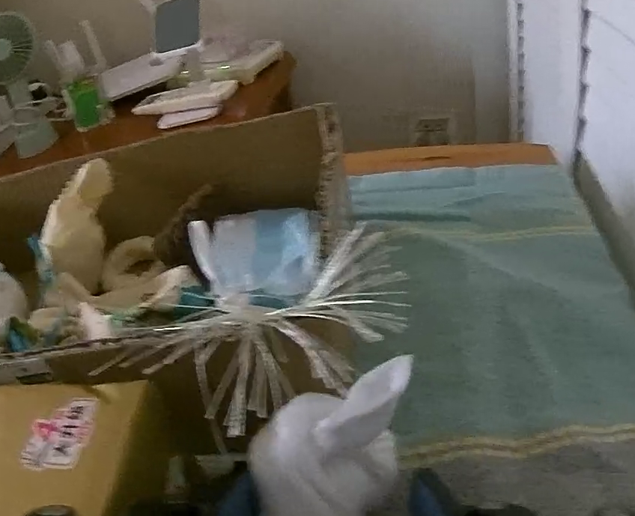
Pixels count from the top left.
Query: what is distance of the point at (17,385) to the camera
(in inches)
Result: approximately 6.5in
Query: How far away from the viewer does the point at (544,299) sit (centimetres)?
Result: approximately 22.1cm
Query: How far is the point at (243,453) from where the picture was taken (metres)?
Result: approximately 0.172m
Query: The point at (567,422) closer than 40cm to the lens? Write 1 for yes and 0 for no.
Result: 1
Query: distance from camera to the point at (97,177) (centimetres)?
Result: approximately 26.3cm
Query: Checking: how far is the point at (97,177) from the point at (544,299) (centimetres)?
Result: approximately 21.6cm
